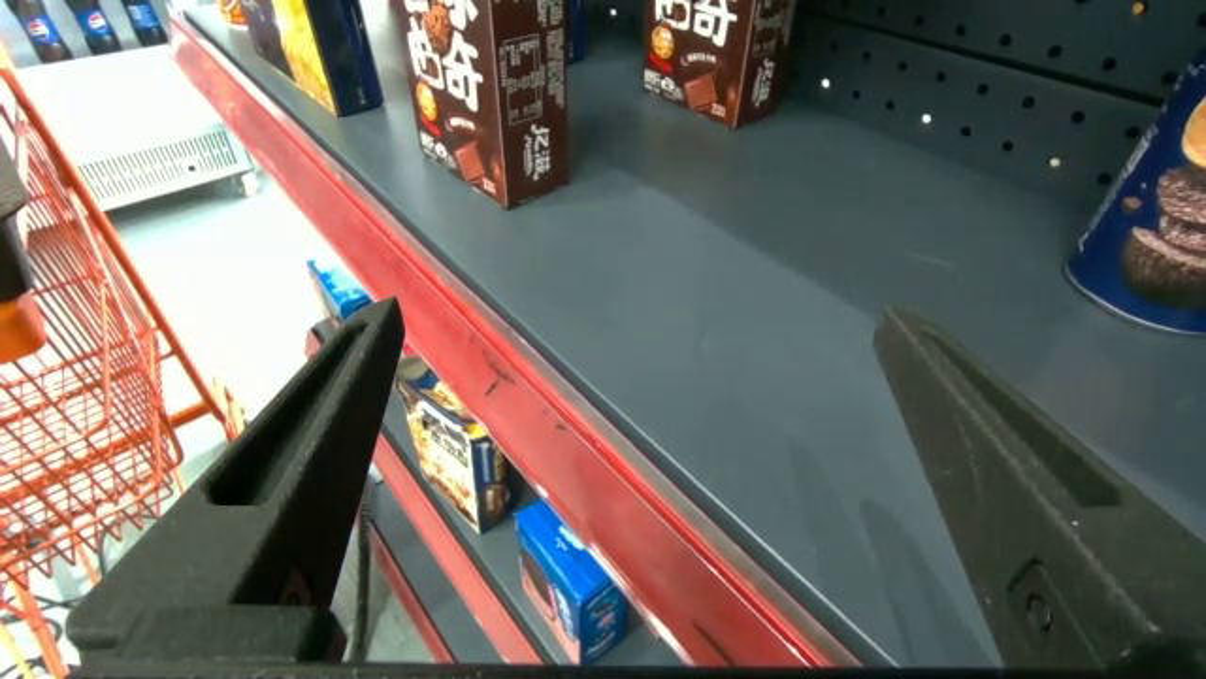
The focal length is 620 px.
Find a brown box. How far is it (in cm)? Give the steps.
Location: (718, 40)
Edges: (645, 64), (786, 64)
Apparent span = 786 - 645 = 141 px
Physical span ~ 9.8 cm
Distance from the camera = focal length * physical span / apparent span = 620 * 9.8 / 141 = 43.1 cm
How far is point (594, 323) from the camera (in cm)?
27.7
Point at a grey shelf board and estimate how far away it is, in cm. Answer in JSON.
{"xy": [698, 276], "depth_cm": 30.2}
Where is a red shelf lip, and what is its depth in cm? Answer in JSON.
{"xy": [709, 600], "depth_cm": 20.8}
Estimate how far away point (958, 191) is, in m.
0.361
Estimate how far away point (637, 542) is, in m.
0.231
